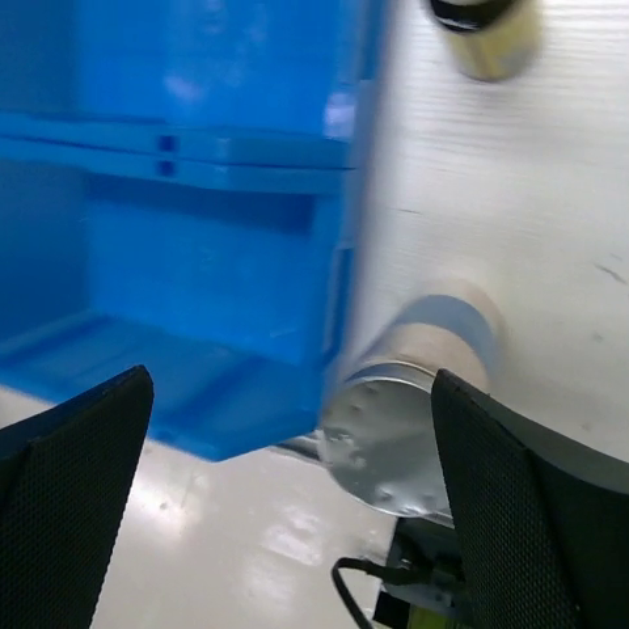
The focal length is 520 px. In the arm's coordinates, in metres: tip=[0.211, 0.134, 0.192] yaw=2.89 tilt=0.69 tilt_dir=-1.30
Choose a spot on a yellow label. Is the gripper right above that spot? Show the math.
Yellow label: pixel (493, 53)
Going straight down, the gripper lands at: (419, 267)
Error right in the image ~ 0.037 m
Error up in the image ~ 0.105 m
Image right, in the arm's axes = (cos(yaw), sin(yaw)) = (cos(2.89), sin(2.89)) = (-0.969, 0.249)
Image up, in the arm's axes = (-sin(yaw), cos(yaw)) = (-0.249, -0.969)
Move = error right * image right + error up * image up = 0.037 * (-0.969, 0.249) + 0.105 * (-0.249, -0.969) = (-0.062, -0.093) m
Goal = tip + move = (0.211, 0.134) + (-0.062, -0.093) = (0.149, 0.041) m
Length of the move = sqrt((-0.062)**2 + (-0.093)**2) = 0.112 m
Lined up (within 0.02 m)? 0.112 >= 0.02, so no
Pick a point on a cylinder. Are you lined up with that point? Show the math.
Cylinder: pixel (378, 446)
Going straight down, the gripper lands at: (419, 267)
Error right in the image ~ 0.018 m, after correcting for the viewing angle (in raw pixels, the point is left of the landing spot)
Error up in the image ~ -0.038 m
Image right, in the arm's axes = (cos(yaw), sin(yaw)) = (cos(2.89), sin(2.89)) = (-0.969, 0.249)
Image up, in the arm's axes = (-sin(yaw), cos(yaw)) = (-0.249, -0.969)
Move = error right * image right + error up * image up = 0.018 * (-0.969, 0.249) + (-0.038) * (-0.249, -0.969) = (-0.008, 0.041) m
Goal = tip + move = (0.211, 0.134) + (-0.008, 0.041) = (0.203, 0.175) m
Length of the move = sqrt((-0.008)**2 + 0.041**2) = 0.042 m
Lined up (within 0.02 m)? 0.042 >= 0.02, so no
